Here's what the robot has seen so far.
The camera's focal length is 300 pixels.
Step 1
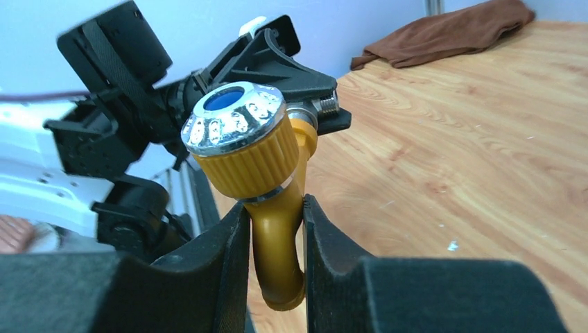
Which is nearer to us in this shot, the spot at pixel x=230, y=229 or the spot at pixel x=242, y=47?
the spot at pixel x=230, y=229

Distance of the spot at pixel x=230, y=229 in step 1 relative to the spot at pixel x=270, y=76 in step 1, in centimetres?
around 13.6 cm

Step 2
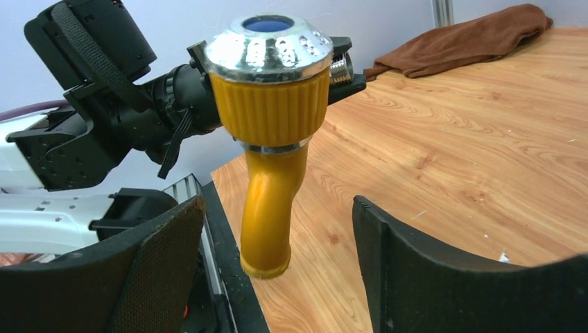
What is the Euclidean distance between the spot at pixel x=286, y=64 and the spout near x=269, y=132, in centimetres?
around 2.2 cm

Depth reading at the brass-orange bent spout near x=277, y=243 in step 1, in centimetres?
around 11.8 cm

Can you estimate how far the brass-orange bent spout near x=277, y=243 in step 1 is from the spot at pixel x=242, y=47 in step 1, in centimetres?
around 19.5 cm

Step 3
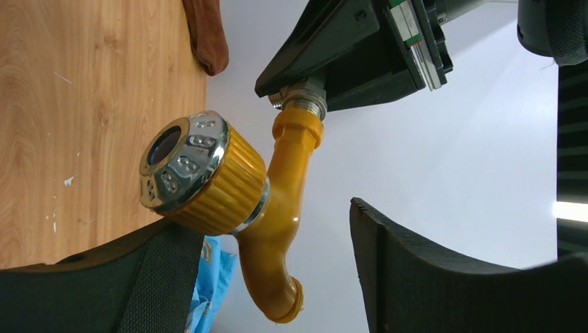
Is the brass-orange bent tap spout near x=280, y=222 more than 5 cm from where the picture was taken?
yes

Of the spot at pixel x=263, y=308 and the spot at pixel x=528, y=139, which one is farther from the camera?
the spot at pixel x=528, y=139

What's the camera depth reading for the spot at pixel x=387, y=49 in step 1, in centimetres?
around 67.9 cm

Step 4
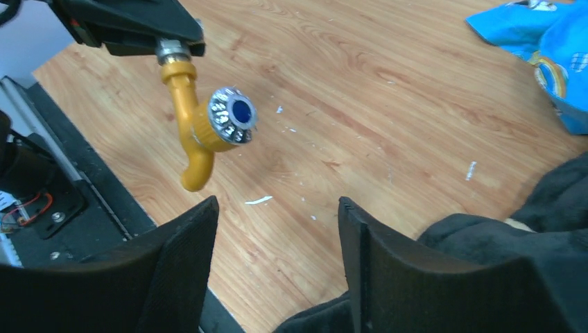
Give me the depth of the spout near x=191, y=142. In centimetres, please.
around 21.5 cm

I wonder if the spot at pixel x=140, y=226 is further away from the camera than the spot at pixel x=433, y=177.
yes

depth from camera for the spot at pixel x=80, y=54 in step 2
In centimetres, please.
around 20.4 cm

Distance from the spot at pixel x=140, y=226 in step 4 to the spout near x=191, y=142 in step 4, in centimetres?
around 25.0 cm

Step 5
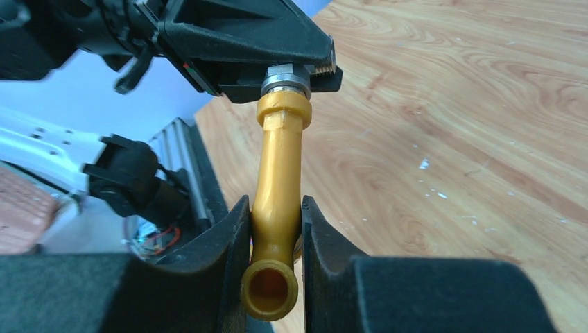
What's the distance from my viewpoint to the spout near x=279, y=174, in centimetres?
around 12.9 cm

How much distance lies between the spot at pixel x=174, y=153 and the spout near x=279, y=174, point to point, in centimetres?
around 54.5 cm

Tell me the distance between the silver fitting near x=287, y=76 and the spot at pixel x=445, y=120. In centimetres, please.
around 26.0 cm

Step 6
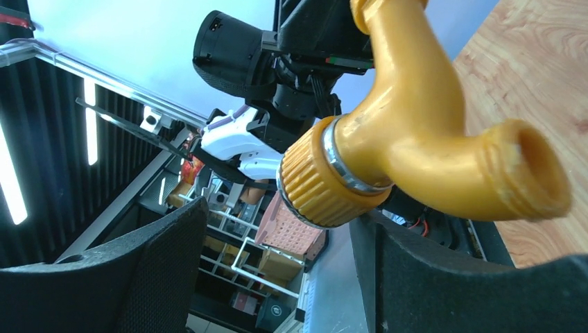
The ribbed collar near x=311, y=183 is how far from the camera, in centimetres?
around 10.4 cm

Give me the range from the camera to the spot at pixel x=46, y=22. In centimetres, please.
around 72.4 cm

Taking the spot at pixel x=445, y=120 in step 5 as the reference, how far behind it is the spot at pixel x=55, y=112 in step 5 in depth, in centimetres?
around 26.6 cm

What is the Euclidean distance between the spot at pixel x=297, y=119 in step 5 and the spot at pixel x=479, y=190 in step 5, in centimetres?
around 21.9 cm

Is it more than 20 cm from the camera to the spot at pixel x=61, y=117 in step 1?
yes

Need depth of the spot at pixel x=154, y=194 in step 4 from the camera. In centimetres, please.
around 40.1 cm

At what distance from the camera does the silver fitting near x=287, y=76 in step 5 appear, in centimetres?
around 14.5 cm

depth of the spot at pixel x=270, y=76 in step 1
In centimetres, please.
around 20.6 cm

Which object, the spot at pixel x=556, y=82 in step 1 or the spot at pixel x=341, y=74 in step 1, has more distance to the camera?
the spot at pixel x=341, y=74 in step 1

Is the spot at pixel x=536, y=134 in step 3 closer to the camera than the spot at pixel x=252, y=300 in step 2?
no

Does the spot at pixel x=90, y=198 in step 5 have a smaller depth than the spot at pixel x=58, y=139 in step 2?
no

